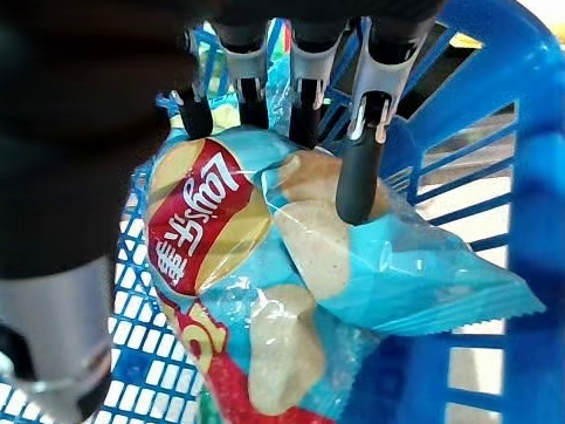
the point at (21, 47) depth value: 0.038m.
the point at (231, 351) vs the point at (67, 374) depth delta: 0.059m.
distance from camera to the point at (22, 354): 0.062m.
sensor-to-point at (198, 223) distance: 0.141m.
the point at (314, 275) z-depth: 0.125m.
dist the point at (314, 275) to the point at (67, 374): 0.078m.
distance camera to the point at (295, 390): 0.118m.
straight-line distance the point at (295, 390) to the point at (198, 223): 0.068m.
